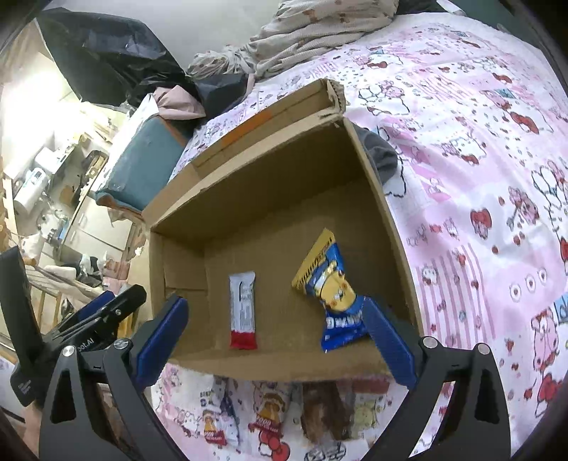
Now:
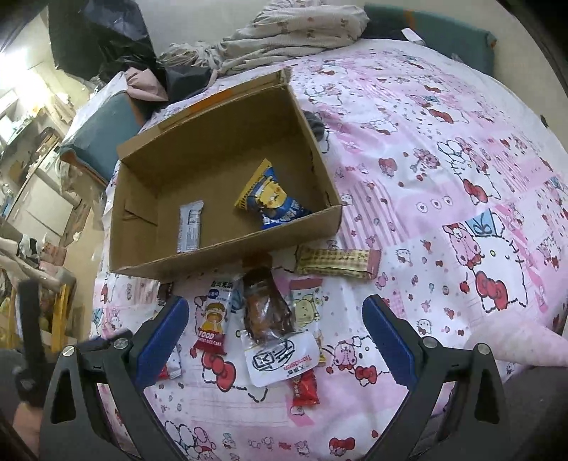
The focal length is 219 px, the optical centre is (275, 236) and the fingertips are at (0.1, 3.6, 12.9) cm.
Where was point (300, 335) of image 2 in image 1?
[355, 441]
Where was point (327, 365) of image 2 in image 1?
out of view
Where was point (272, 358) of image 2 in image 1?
[323, 456]
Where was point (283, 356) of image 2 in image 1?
[334, 457]
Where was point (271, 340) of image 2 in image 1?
[325, 443]
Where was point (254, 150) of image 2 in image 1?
[310, 202]
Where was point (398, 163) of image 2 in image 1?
[493, 216]
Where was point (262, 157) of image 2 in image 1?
[322, 219]
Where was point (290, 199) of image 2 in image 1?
[359, 299]
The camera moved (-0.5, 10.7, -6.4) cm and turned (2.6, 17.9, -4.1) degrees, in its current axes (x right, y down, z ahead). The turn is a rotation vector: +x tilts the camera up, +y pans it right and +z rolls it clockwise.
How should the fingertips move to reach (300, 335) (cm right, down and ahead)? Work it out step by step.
Same point in image 1: (355, 441)
Lens distortion: too large to triangulate
Estimated depth ≈ 19.5 cm
Right of the camera ≈ 2.5 cm
Down from the camera ≈ 9.6 cm
From the fingertips = (right, down, depth) − fingertips = (2.5, 9.6, 19.5) − (0.1, 3.6, 12.9) = (2.4, 6.0, 6.6) cm
Is that point where the fingertips would close? no
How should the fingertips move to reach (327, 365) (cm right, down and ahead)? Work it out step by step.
Same point in image 1: out of view, so can't triangulate
Estimated depth ≈ 18.2 cm
Right of the camera ≈ 5.1 cm
Down from the camera ≈ 12.6 cm
From the fingertips = (right, down, depth) − fingertips = (5.1, 12.6, 18.2) − (0.1, 3.6, 12.9) = (5.0, 9.0, 5.3) cm
Is that point where the fingertips would close? no
